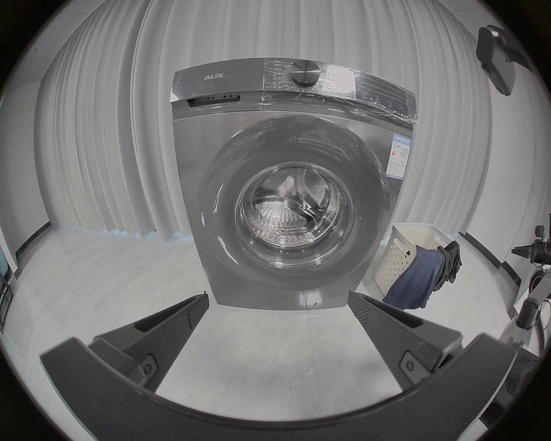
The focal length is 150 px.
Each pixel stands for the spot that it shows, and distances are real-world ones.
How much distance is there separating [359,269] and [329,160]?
397mm

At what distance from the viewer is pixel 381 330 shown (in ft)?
0.188

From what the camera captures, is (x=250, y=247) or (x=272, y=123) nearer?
(x=272, y=123)

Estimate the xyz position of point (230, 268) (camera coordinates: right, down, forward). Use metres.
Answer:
(-0.133, 0.142, 0.422)

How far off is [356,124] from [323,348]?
0.734m

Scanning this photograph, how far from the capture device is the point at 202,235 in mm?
409

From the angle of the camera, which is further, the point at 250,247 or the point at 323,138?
the point at 250,247

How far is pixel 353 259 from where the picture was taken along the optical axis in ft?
1.275

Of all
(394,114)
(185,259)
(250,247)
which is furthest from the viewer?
(185,259)

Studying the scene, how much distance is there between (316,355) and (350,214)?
0.532m

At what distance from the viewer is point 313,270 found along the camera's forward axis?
43.0cm

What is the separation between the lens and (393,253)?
60.7cm

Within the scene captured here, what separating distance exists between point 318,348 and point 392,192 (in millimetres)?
607

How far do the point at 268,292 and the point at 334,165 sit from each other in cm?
47.8

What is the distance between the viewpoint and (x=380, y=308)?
2.60 inches

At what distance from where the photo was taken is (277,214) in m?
0.674

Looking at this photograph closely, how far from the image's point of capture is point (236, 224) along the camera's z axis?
0.391m

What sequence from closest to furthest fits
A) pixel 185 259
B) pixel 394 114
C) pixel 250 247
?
pixel 394 114, pixel 250 247, pixel 185 259

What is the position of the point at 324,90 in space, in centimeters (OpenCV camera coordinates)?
(9.7, -25.7, 23.0)

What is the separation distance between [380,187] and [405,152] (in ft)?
0.455

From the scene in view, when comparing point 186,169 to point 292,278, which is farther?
point 292,278

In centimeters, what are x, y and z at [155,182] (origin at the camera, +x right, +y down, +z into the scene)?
(-82.3, -25.6, 83.6)

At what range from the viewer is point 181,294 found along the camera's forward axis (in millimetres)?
634
